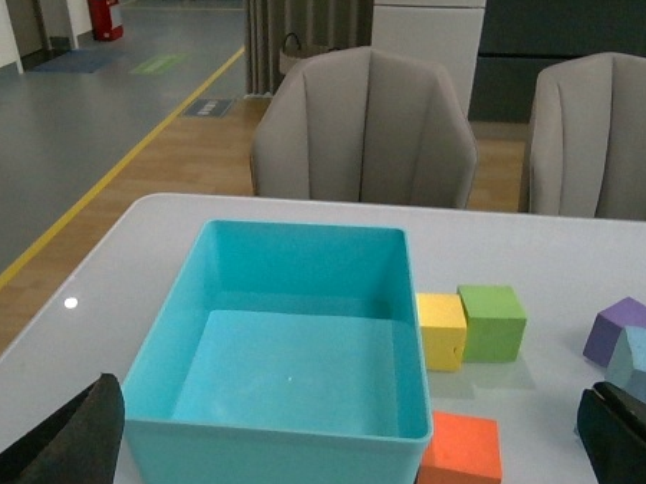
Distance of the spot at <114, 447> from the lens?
9.3 cm
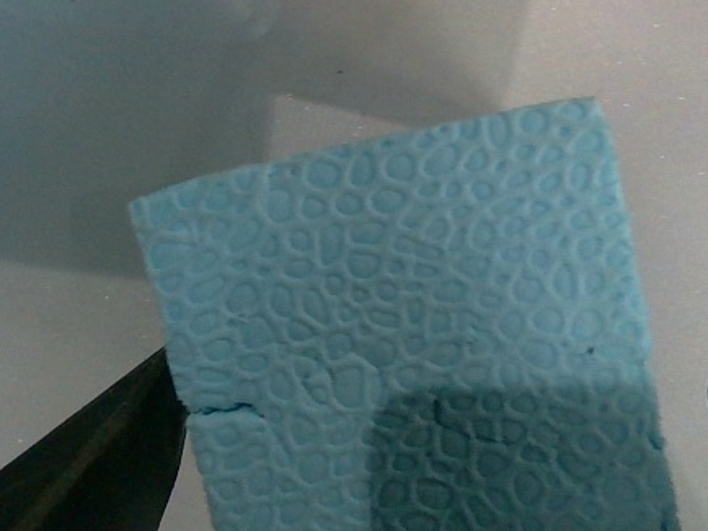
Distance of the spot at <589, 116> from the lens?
7.3 cm
